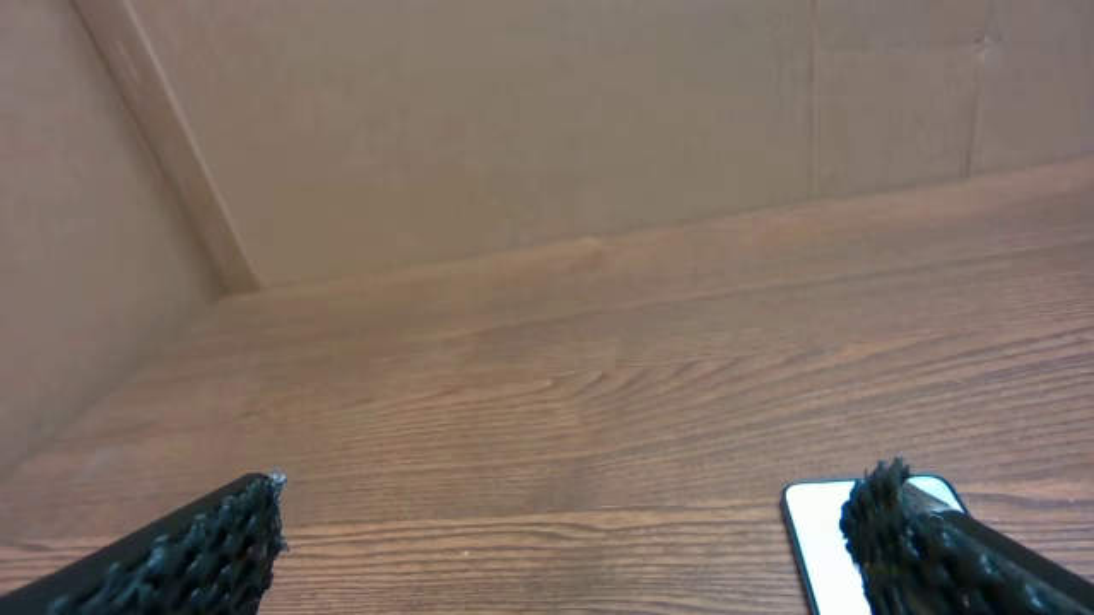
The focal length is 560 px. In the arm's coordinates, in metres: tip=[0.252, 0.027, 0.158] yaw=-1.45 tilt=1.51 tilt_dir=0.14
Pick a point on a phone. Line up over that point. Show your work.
Phone: pixel (814, 497)
Spot straight below the gripper: below the image
Error right in the image ≈ 0.101 m
Error up in the image ≈ 0.128 m
Image right, in the arm's axes = (cos(yaw), sin(yaw)) = (cos(-1.45), sin(-1.45)) = (0.121, -0.993)
Image up, in the arm's axes = (-sin(yaw), cos(yaw)) = (0.993, 0.121)
Move = error right × image right + error up × image up = 0.101 × (0.121, -0.993) + 0.128 × (0.993, 0.121) = (0.139, -0.085) m
Target = tip + move = (0.252, 0.027) + (0.139, -0.085) = (0.391, -0.058) m
Distance to move = √(0.139² + (-0.085)²) = 0.163 m
Already lined up (within 0.02 m)? 0.163 ≥ 0.02, so no
